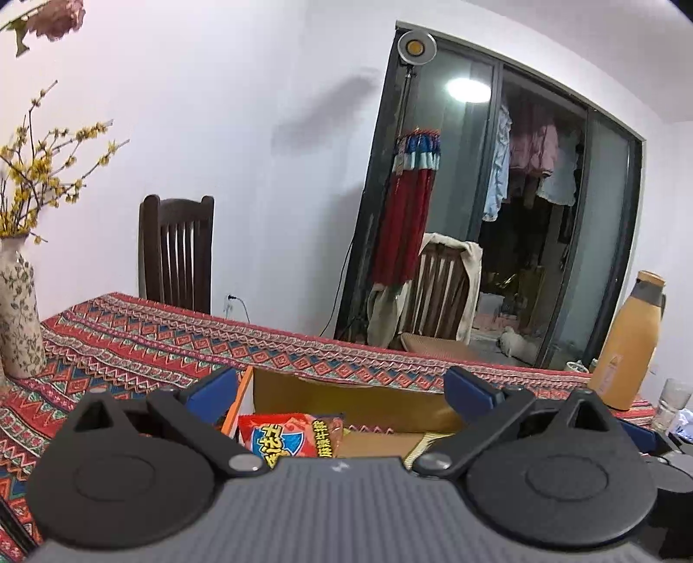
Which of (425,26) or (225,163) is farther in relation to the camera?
(425,26)

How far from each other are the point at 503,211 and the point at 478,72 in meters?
1.978

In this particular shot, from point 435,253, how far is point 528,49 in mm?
1824

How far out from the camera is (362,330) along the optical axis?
187.9 cm

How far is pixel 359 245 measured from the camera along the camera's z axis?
1857 mm

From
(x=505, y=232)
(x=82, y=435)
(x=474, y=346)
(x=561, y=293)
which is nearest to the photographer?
(x=82, y=435)

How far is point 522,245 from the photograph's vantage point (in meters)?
3.555

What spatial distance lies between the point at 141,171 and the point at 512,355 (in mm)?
3103

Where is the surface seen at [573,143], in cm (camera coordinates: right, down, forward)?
(224.6, -141.6, 231.8)

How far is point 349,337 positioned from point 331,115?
4.457 ft

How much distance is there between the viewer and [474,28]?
5.161 feet

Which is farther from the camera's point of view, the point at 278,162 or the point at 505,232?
the point at 505,232

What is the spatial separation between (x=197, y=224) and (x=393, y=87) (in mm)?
1457

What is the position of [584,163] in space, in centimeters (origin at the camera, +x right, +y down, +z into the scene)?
(190.1, -98.6, 187.1)

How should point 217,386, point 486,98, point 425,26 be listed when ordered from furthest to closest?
point 486,98
point 425,26
point 217,386

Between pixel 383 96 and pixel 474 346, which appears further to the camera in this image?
pixel 474 346

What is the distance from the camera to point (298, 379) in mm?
372

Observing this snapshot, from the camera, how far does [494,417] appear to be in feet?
0.250

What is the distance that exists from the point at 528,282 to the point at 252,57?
3.834 metres

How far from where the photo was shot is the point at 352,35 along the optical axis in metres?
1.582

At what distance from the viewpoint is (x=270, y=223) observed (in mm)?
1836

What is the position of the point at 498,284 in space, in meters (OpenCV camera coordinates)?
(1.929, -0.061, 3.684)

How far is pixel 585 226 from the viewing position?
1.945m
